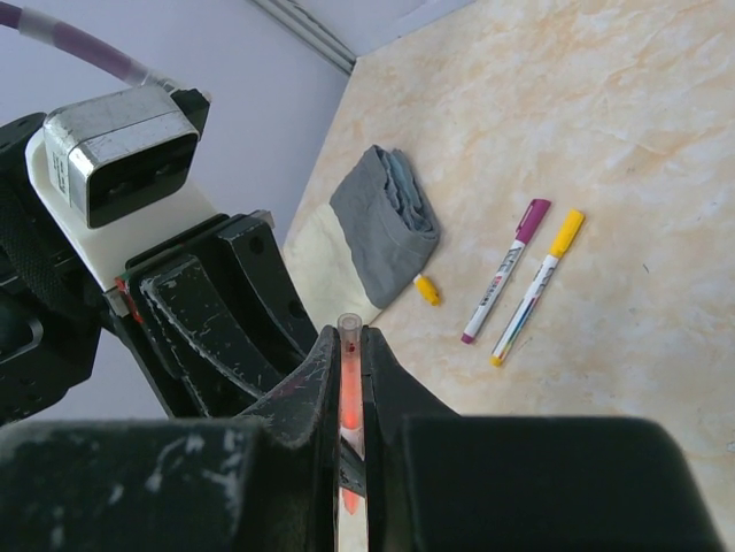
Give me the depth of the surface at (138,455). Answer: 33 millimeters
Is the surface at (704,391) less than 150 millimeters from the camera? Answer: No
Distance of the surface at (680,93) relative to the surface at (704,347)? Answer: 193 millimeters
